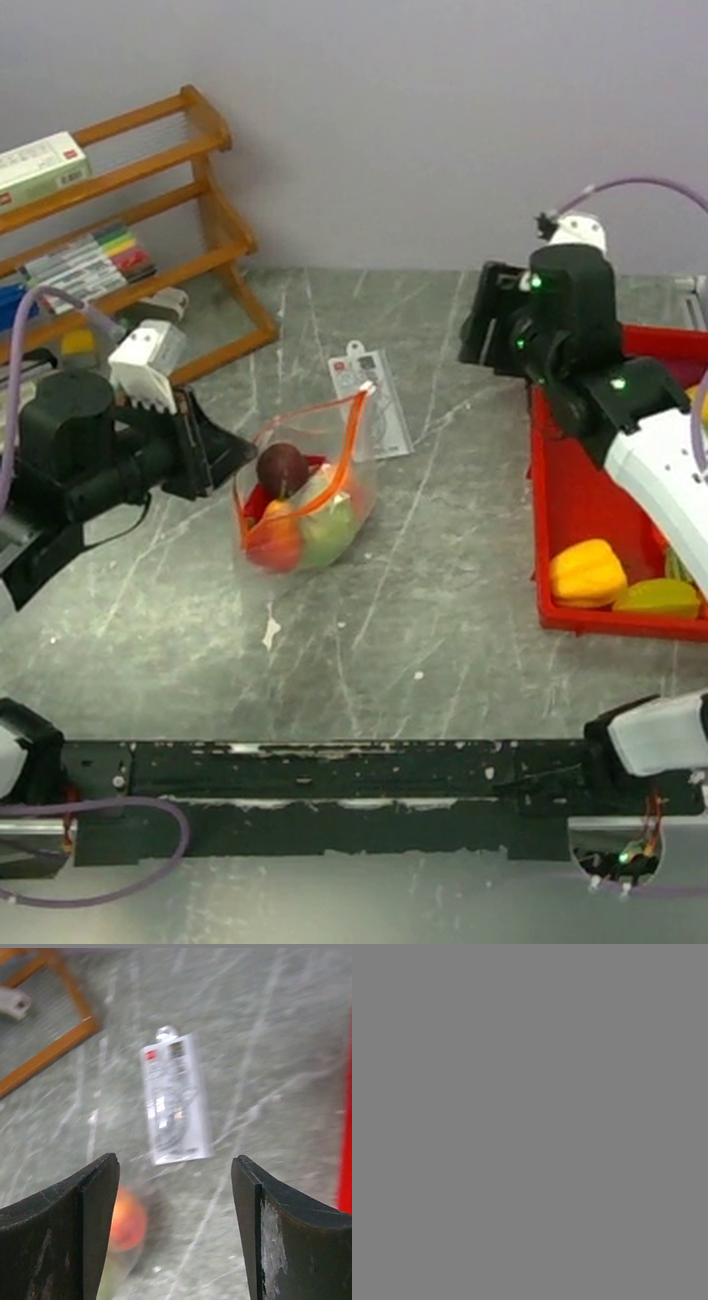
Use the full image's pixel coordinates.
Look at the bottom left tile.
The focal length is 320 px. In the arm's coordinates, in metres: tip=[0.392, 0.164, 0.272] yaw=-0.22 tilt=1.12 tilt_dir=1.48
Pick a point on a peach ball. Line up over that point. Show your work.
Peach ball: at (128, 1220)
Going straight down, the gripper lands at: (238, 1184)
Error right in the image ~ -0.124 m
Error up in the image ~ -0.043 m
Image right, in the arm's axes = (cos(yaw), sin(yaw)) = (cos(-0.22), sin(-0.22)) = (0.976, -0.218)
Image up, in the arm's axes = (-sin(yaw), cos(yaw)) = (0.218, 0.976)
Move = error right * image right + error up * image up = -0.124 * (0.976, -0.218) + (-0.043) * (0.218, 0.976) = (-0.130, -0.015) m
Goal = tip + move = (0.392, 0.164) + (-0.130, -0.015) = (0.262, 0.149) m
Length of the move = sqrt((-0.130)**2 + (-0.015)**2) = 0.131 m
Lined up to begin with (within 0.02 m)? 0.131 >= 0.02, so no
